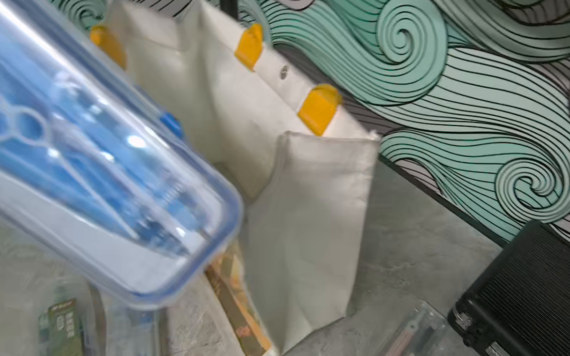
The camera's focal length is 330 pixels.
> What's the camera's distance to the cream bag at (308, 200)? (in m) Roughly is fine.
0.27 m
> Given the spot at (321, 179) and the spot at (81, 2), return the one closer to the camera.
The spot at (321, 179)
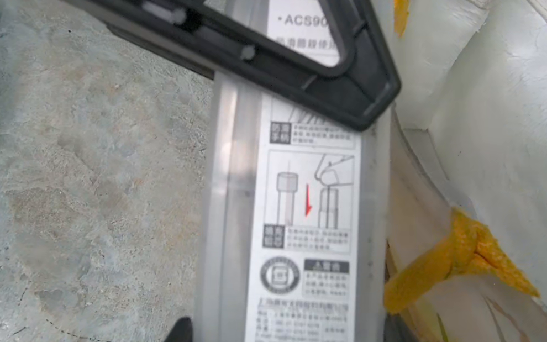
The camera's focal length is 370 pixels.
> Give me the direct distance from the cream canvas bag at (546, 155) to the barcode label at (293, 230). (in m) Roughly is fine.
0.26 m
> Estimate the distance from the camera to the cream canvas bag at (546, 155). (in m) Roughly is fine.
0.26 m
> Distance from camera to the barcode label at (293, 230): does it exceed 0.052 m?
Yep
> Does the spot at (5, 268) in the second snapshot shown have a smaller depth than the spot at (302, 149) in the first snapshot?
Nope
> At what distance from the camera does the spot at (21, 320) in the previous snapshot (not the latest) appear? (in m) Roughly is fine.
0.38 m
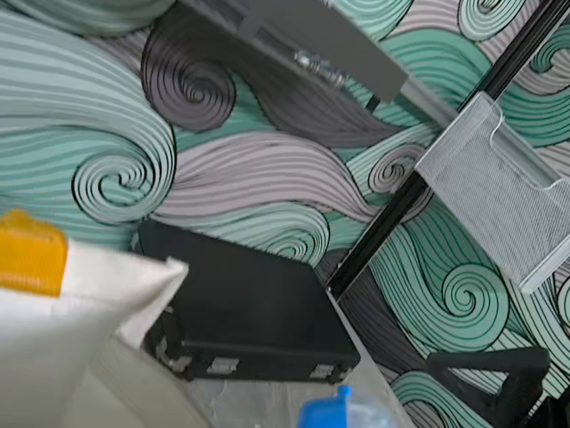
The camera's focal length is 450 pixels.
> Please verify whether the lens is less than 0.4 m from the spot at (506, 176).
Nope
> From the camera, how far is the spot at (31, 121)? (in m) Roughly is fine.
0.53 m
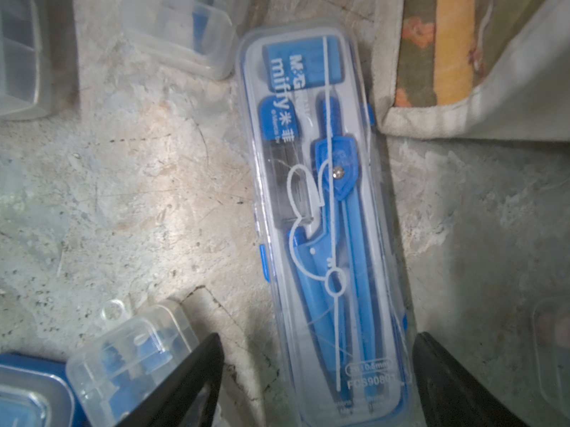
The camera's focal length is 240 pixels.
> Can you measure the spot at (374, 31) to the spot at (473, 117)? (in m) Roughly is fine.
0.06 m
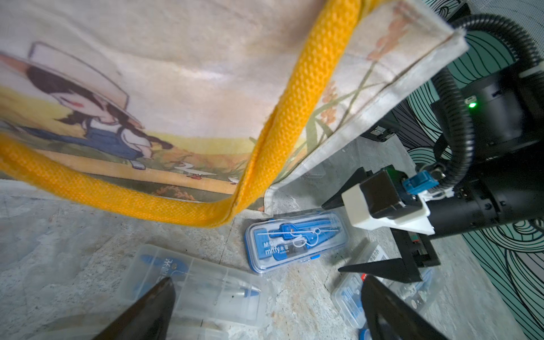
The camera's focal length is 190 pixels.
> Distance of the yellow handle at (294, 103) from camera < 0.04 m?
Nope
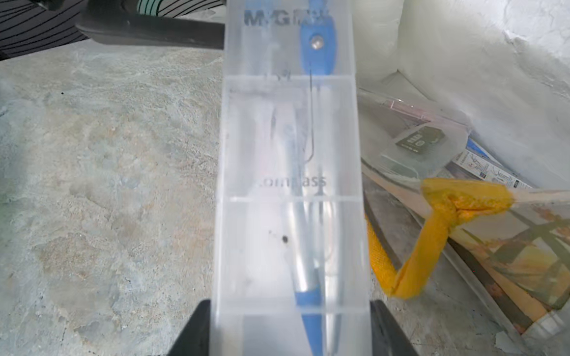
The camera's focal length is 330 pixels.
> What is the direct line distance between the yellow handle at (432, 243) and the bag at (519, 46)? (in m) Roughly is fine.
0.17 m
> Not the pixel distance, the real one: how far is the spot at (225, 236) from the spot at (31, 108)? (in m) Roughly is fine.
0.44 m
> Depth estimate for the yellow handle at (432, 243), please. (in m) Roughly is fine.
0.18 m
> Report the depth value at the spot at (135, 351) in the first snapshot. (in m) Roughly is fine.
0.35 m
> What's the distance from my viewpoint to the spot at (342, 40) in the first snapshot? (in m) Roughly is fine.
0.62 m
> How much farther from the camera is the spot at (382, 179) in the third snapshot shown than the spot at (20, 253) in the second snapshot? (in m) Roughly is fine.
0.52 m
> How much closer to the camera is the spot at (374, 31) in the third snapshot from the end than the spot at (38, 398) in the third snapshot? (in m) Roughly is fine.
0.19 m
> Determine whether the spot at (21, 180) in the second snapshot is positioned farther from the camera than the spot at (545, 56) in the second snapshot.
Yep
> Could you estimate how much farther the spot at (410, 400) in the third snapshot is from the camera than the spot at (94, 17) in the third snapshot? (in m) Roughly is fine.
0.28 m
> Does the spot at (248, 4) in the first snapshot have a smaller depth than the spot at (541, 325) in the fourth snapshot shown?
Nope
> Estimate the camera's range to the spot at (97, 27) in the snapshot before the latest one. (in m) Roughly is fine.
0.06 m
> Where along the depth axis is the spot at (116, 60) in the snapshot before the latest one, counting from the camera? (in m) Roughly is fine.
0.07 m
